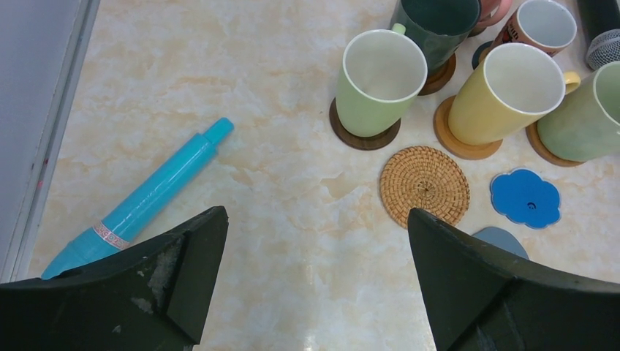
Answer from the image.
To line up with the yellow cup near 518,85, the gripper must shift right.
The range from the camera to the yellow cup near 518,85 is 0.339 m.
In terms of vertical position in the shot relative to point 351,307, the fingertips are further up.
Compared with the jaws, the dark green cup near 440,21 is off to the right.
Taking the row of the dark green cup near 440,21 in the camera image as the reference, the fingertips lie below it.
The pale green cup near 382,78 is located 0.260 m from the end effector's fingertips.
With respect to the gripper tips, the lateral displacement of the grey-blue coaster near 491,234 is 0.204 m right.
